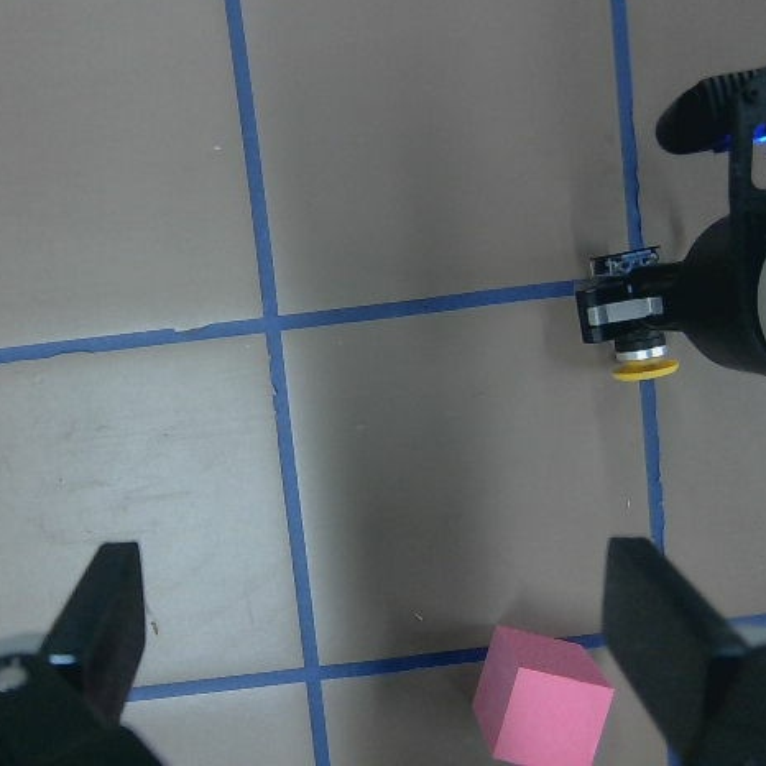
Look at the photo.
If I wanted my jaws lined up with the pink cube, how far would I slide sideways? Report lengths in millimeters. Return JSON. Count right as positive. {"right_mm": 116}
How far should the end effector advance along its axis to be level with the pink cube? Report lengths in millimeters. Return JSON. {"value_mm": 259}
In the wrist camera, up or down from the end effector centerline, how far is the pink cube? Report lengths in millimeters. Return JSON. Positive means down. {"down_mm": 211}
